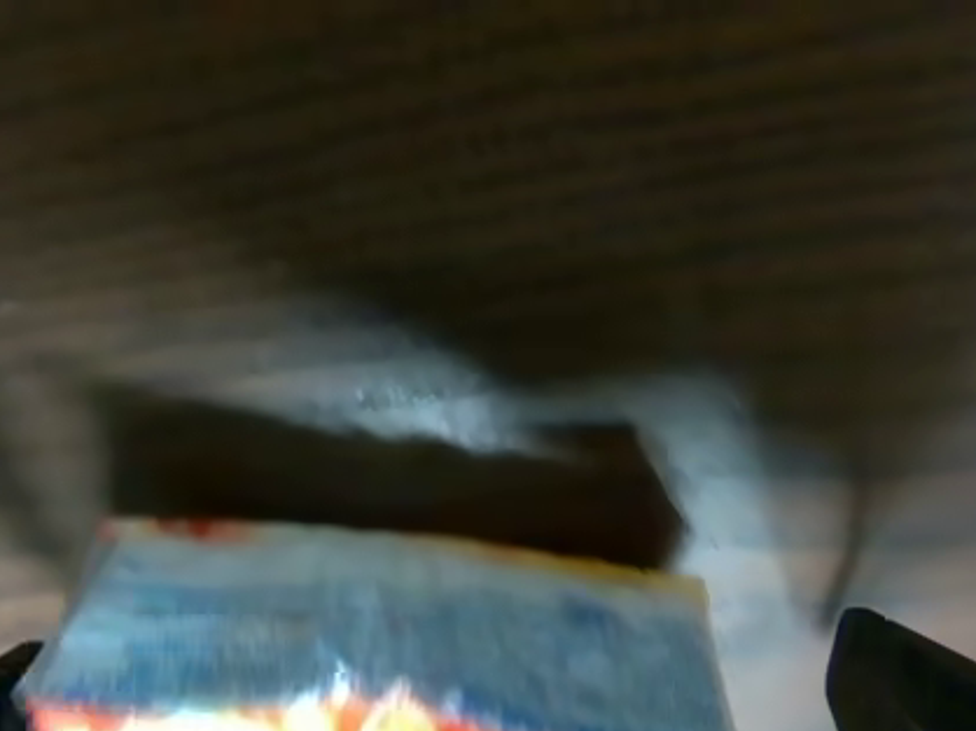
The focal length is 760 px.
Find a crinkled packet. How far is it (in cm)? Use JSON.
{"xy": [304, 685], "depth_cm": 7.5}
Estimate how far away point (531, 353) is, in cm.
8.3
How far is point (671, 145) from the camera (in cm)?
7.1
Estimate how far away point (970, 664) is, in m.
0.08
